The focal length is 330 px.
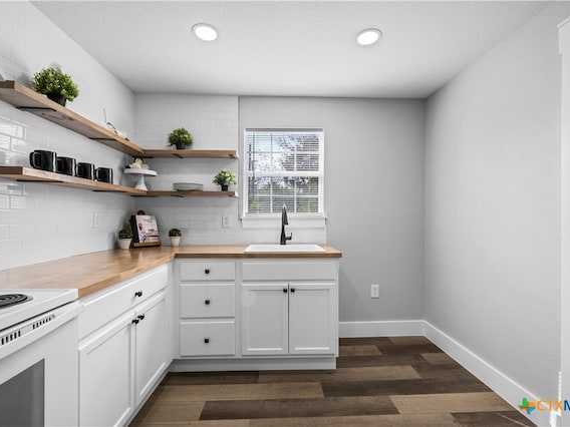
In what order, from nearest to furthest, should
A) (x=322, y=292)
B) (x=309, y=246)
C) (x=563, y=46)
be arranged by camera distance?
(x=563, y=46), (x=322, y=292), (x=309, y=246)

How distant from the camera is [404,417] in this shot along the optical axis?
6.42ft

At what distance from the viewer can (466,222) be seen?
2611 millimetres

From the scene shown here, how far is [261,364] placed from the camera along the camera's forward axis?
2540mm

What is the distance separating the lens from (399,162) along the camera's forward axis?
328 cm

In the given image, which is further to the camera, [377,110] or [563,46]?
[377,110]

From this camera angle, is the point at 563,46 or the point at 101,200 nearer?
the point at 563,46

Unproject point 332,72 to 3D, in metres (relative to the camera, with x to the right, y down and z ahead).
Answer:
(0.39, -1.15, 2.68)

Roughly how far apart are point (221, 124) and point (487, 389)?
3.03 metres

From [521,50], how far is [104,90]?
294 cm

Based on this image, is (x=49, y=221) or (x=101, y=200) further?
(x=101, y=200)

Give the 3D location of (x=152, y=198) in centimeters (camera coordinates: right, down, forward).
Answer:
(-128, -14, 313)

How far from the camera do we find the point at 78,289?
126cm

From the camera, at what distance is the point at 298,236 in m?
3.20

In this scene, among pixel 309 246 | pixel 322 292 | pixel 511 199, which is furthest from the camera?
pixel 309 246

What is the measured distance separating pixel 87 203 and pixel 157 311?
94 cm

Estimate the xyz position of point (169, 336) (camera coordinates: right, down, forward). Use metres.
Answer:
(-0.84, 0.89, 2.37)

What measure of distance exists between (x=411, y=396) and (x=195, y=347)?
1.56 metres

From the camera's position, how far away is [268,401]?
2113 mm

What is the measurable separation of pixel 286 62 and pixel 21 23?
1.61 metres

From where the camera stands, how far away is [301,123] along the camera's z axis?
3.23 metres

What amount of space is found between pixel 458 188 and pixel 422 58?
3.51ft

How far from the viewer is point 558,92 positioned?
178 cm
